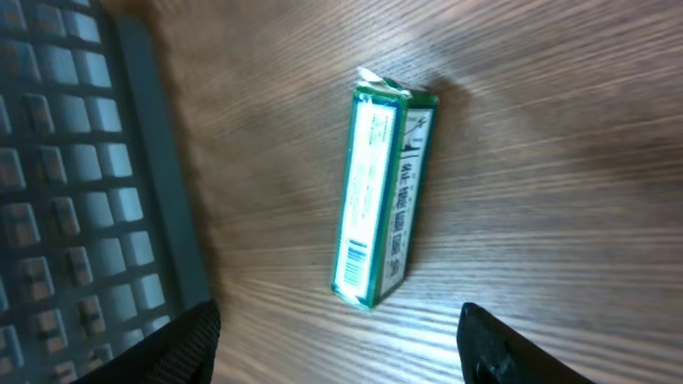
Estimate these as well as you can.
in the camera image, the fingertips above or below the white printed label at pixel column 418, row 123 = below
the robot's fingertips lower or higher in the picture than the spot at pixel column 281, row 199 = lower
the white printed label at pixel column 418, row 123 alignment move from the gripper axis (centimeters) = right 3.3, up 3.7
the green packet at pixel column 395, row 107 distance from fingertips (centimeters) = 7.8
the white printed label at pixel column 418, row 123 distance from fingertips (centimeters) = 8.6
